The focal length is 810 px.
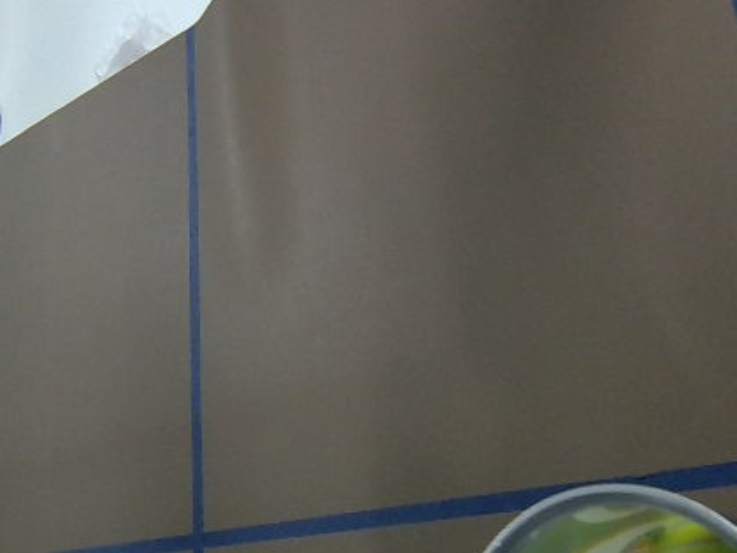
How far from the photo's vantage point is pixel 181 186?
632 millimetres

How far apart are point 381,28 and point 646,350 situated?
0.918 feet

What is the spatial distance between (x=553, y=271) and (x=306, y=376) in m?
0.176

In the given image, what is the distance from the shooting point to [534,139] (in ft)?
1.462

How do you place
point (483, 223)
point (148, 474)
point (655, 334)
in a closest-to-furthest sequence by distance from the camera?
point (655, 334) < point (483, 223) < point (148, 474)

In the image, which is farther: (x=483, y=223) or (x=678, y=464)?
(x=483, y=223)

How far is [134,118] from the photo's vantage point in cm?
69.3

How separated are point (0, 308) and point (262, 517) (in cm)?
39.0

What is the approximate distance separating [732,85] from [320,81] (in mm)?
276

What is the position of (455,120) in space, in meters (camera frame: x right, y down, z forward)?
(0.052, -0.093, 0.482)

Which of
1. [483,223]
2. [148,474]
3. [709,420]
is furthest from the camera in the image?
[148,474]

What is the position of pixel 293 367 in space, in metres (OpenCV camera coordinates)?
(-0.048, 0.059, 0.521)

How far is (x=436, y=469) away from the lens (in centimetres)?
43.9

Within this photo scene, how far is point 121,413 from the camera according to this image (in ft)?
2.030

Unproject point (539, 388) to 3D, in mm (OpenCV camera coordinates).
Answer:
(88, 58, 411)

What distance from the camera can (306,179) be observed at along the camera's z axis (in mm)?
549

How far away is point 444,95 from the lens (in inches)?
19.32

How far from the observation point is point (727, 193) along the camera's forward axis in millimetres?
374

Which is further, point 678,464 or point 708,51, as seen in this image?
point 708,51

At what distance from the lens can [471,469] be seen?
0.426m

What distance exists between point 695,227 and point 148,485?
1.348 feet

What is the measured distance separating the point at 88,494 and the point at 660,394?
445 millimetres

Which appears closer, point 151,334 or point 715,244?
point 715,244
